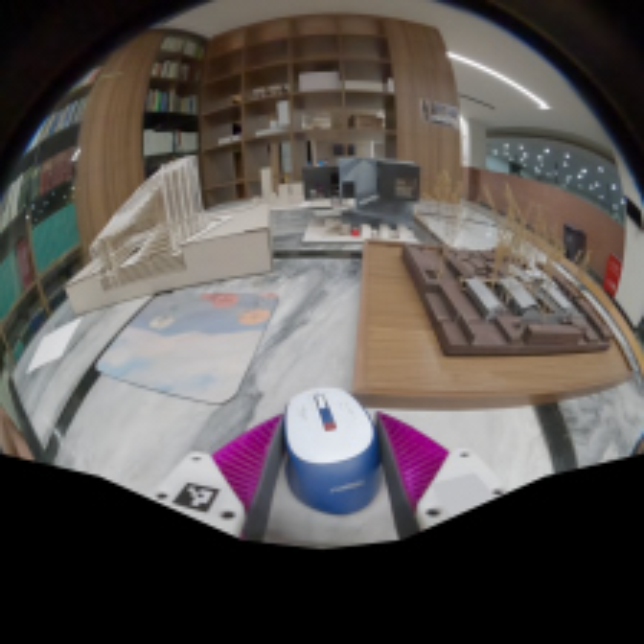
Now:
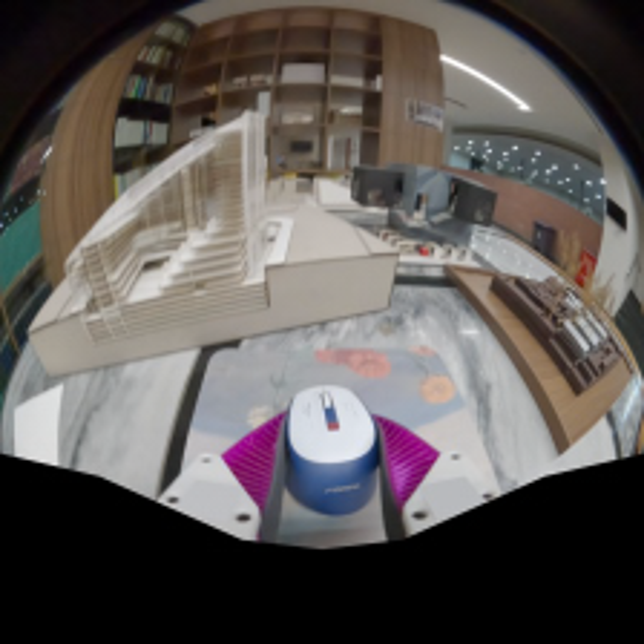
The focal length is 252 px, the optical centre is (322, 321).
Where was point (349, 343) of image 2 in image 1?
[226, 290]
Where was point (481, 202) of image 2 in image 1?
[404, 180]
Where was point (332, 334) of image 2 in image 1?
[221, 286]
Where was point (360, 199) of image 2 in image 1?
[306, 194]
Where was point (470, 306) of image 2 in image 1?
[358, 270]
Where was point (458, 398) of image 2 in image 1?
[265, 324]
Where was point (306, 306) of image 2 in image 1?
[208, 268]
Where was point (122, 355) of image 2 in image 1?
[116, 298]
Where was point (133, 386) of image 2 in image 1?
[116, 312]
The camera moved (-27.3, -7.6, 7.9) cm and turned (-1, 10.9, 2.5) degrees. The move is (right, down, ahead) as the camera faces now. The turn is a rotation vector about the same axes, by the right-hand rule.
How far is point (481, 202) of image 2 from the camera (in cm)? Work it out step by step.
In image 1: (404, 180)
Lens distortion: too large to triangulate
Estimated depth: about 41.1 cm
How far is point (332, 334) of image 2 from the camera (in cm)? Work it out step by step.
In image 1: (221, 286)
Lens distortion: too large to triangulate
Estimated depth: about 30.2 cm
